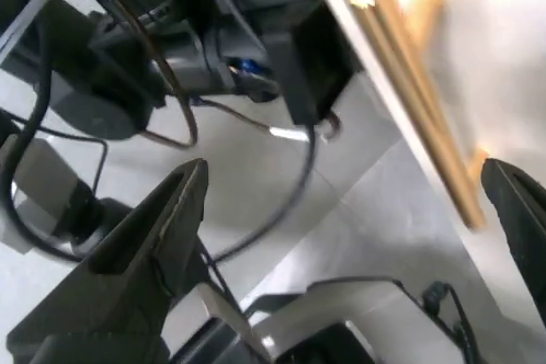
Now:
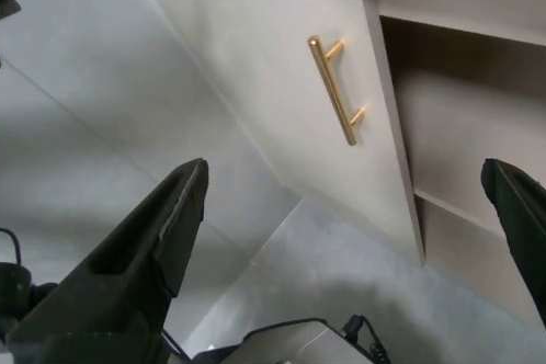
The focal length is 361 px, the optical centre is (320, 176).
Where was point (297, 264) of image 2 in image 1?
[392, 204]
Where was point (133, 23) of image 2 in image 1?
out of view
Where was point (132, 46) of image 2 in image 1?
out of view
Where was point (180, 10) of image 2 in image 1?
out of view
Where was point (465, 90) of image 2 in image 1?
out of view
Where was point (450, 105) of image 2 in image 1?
out of view
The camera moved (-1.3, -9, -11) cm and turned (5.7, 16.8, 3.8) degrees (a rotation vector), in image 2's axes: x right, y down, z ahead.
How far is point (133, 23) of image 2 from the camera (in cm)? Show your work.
Match in image 1: out of view, so can't triangulate
Estimated depth ≈ 55.3 cm
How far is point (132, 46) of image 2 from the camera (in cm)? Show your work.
Match in image 1: out of view, so can't triangulate
Estimated depth ≈ 56.7 cm
